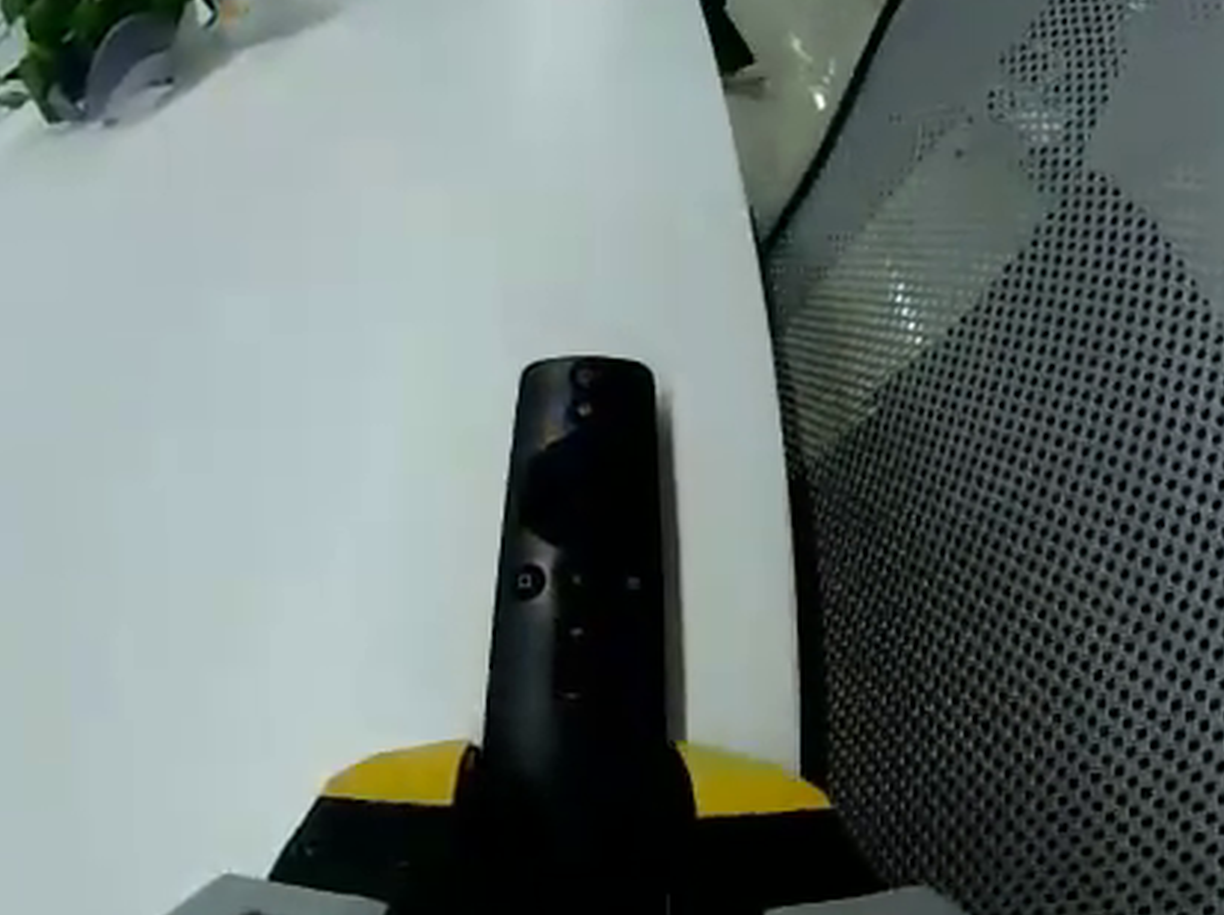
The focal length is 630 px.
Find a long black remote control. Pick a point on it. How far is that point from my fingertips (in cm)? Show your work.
Where the fingertips would meet: pixel (566, 675), depth ≈ 12.4 cm
Long black remote control: pixel (576, 783), depth ≈ 10.2 cm
Forward = object depth - fingertip depth = 10.2 - 12.4 = -2.2 cm
Right of the fingertips ≈ 0.2 cm
Down from the fingertips ≈ 1.3 cm
Straight-line distance = √(forward² + right² + down²) = √((-2.2)² + 0.2² + 1.3²) = 2.6 cm
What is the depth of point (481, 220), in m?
0.237
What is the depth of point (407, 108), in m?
0.313
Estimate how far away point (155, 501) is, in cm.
16.1
